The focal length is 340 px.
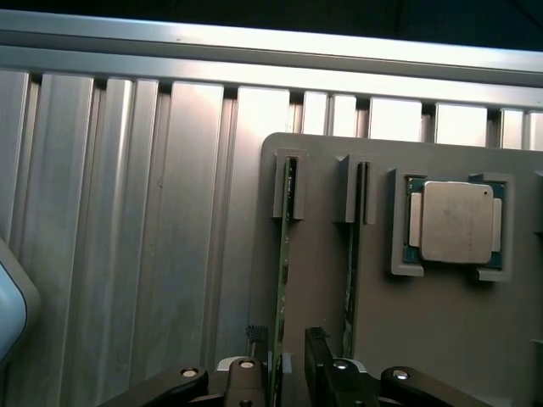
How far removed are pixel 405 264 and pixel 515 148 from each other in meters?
0.102

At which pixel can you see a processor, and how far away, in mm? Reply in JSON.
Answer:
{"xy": [456, 222], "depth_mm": 175}

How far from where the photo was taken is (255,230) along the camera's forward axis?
0.193 m

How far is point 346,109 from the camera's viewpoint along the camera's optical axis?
0.202 m

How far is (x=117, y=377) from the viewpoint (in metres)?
0.193

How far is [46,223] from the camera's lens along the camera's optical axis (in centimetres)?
19.8

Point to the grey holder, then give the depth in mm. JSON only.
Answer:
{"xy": [323, 255], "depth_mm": 188}

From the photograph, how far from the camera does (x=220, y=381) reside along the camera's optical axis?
0.102 m

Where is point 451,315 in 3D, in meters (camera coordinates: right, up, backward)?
(0.102, -0.061, -0.186)

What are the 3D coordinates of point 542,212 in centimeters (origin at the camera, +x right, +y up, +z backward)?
(15.6, -0.3, -18.9)

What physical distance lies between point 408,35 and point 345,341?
120.1cm

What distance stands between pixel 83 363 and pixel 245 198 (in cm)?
13.6

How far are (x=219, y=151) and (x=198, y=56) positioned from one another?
61 mm

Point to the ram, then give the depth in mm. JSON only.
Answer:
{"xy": [283, 255], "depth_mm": 175}

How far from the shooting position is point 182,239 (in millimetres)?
197

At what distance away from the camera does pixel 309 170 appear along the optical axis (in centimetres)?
19.2

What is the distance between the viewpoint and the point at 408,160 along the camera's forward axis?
192 mm
